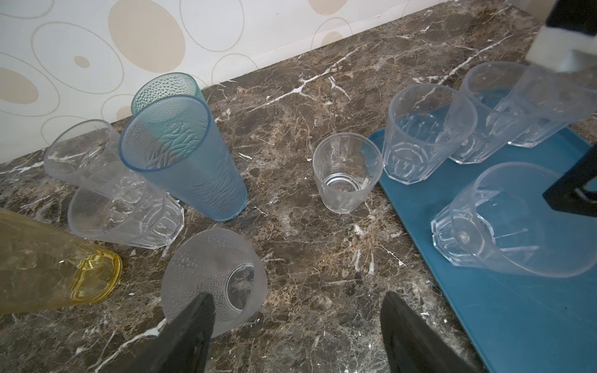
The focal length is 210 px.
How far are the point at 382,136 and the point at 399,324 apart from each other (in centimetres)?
28.6

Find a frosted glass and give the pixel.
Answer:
(213, 280)

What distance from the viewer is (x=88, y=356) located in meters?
0.237

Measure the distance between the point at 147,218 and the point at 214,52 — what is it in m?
0.318

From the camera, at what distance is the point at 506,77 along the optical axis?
0.247 m

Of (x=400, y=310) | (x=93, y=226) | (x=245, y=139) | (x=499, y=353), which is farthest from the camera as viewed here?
(x=245, y=139)

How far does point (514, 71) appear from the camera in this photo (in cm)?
24.0

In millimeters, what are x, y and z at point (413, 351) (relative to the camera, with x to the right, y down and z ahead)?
(40, 52, 71)

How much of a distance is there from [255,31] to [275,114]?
6.49 inches

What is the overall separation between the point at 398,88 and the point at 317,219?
0.270m

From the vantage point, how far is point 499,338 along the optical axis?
203mm

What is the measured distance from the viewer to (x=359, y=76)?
0.395 metres

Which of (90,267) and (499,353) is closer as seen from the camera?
(499,353)

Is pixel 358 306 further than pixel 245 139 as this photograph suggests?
No

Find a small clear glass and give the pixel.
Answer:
[347, 174]

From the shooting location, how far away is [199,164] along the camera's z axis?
0.608 ft

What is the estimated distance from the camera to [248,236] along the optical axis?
280 mm

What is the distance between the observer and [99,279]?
25.4 centimetres

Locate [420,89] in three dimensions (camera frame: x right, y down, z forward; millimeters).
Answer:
(144, -103, 242)
